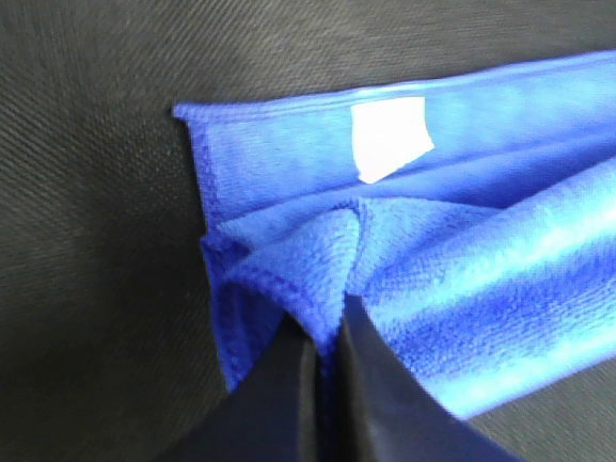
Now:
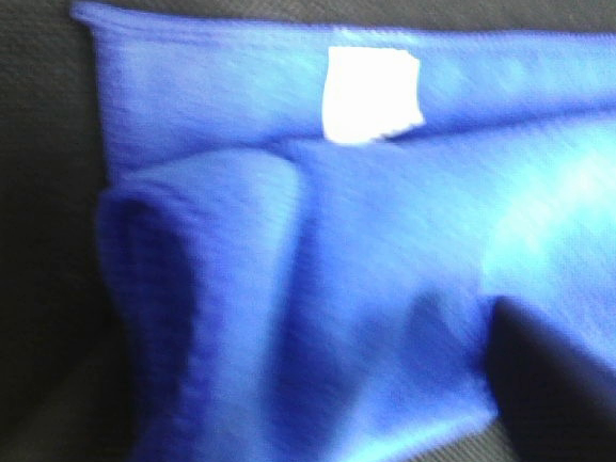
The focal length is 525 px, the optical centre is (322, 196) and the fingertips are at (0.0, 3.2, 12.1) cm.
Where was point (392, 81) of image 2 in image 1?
[408, 120]
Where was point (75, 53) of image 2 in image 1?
[177, 139]
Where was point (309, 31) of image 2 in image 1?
[336, 96]
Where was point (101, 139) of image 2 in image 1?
[199, 196]
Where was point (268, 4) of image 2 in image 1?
[303, 82]
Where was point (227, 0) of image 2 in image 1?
[273, 84]
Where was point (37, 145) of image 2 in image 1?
[158, 204]
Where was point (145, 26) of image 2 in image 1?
[221, 114]
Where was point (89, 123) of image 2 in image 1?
[190, 185]
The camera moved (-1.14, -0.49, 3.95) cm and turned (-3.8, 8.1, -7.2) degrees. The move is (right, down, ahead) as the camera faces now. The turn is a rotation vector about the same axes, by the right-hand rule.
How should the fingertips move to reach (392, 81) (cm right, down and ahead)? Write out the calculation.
Match in image 1: (408, 120)
Lens distortion: small
Corrected for the turn = (408, 120) rotated by (3.8, -8.1, 7.2) degrees = (345, 92)
Shift in x = 345 − 392 = -47 px
Pixels from centre = 345 − 322 = 23 px
Depth = (focal length × move right − pixels from centre × move ahead) / shift = (525 × (-1.14) − 23 × 3.95) / (-47) = (-598.5 − 90.85) / (-47) = -689.35 / (-47) = 14.7 cm
Right of the camera = (x − centre x) × depth / focal length = (392 − 322) × 14.7 / 525 = 2.0 cm
Down from the camera = (y − centre y) × depth / focal length = (81 − 196) × 14.7 / 525 = -3.2 cm
From the fingertips = (right, down, depth) − fingertips = (2.0, -3.2, 14.7) − (0.0, 3.2, 12.1) = (2.0, -6.4, 2.6) cm
Would closing now pinch that exact spot? no
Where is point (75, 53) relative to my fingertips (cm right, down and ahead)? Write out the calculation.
Match in image 1: (177, 139)
Lens distortion: small, but the parallax is too slight for a reliable depth
Estimated depth ≈ 10.8 cm
Right of the camera = (x − centre x) × depth / focal length = (75 − 322) × 10.8 / 525 = -5.1 cm
Down from the camera = (y − centre y) × depth / focal length = (53 − 196) × 10.8 / 525 = -2.9 cm
From the fingertips = (right, down, depth) − fingertips = (-5.1, -2.9, 10.8) − (0.0, 3.2, 12.1) = (-5.1, -6.1, -1.3) cm
Would closing now pinch that exact spot? no
